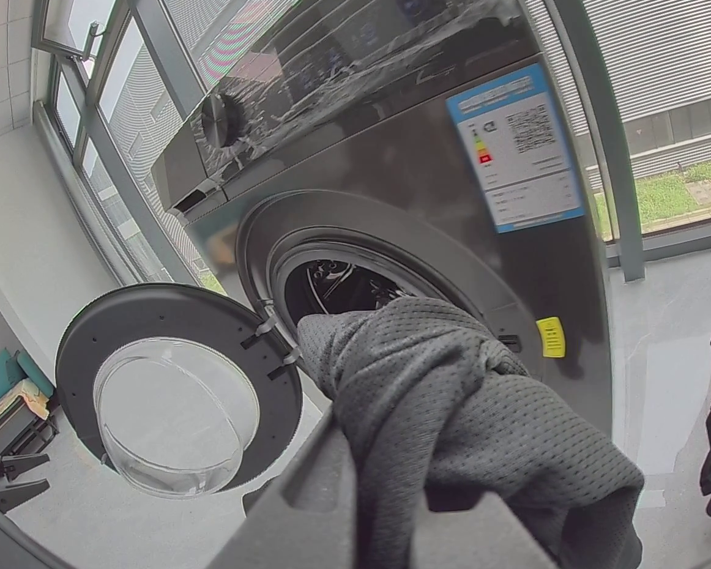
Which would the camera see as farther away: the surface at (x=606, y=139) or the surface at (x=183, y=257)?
the surface at (x=183, y=257)

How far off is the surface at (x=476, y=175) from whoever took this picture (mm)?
around 211 millimeters

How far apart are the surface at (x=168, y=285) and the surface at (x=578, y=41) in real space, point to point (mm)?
around 976 millimeters

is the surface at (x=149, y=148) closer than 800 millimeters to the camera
no

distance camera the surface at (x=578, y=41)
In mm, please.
around 482 millimeters

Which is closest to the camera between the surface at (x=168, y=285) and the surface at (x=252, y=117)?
the surface at (x=252, y=117)

